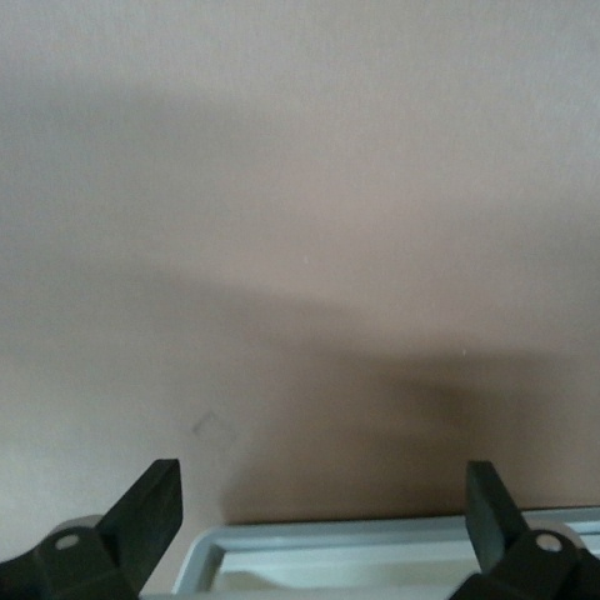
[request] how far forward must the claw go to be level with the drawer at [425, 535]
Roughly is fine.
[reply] Roughly 0.12 m.
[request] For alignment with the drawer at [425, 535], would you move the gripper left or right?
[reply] That's right.
